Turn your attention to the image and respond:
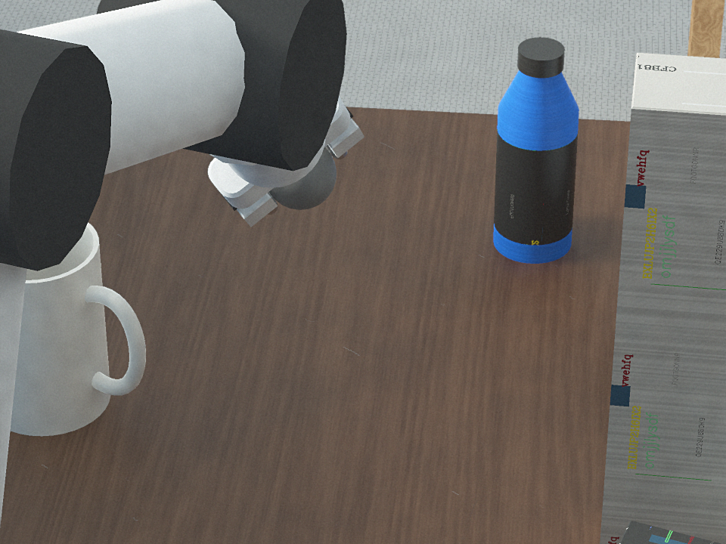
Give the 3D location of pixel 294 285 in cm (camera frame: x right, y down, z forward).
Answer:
(-4.5, 0.9, 160.8)

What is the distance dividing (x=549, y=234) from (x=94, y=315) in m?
0.331

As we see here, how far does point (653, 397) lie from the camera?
1298mm

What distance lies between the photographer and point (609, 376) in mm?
1527

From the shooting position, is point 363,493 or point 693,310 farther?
point 363,493

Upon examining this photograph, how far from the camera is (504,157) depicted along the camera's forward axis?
1594 mm

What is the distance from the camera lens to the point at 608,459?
4.352ft

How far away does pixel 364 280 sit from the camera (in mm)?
1613

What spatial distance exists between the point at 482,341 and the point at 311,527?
209 mm

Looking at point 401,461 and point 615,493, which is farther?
point 401,461

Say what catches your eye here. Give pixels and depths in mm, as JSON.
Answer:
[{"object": "bottle", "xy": [536, 157], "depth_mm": 1580}]

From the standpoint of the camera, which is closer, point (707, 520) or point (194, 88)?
point (194, 88)

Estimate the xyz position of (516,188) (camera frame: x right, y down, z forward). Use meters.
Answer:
(0.101, -0.055, 1.598)

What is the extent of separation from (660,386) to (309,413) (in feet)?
0.921

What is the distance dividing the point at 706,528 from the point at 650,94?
0.891ft

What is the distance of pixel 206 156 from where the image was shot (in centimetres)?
173.8

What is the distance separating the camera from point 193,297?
159.7cm

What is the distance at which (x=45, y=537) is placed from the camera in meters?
1.404
